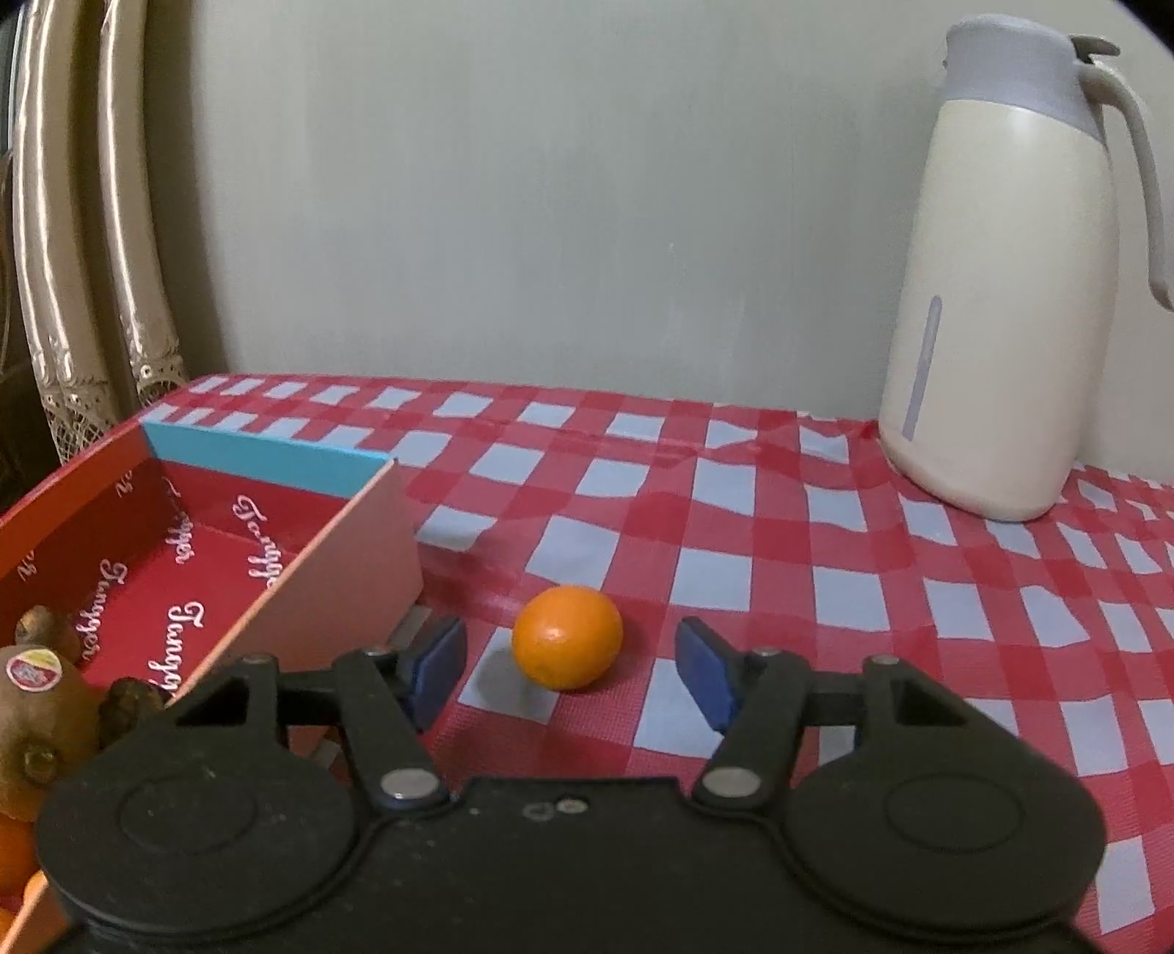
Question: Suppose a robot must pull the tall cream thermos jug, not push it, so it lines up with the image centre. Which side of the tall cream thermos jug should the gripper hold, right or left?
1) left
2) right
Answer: 1

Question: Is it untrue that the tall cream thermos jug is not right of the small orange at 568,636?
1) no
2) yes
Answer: 2

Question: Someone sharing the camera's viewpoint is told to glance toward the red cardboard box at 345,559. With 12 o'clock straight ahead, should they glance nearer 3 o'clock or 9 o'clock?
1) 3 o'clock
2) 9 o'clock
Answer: 2

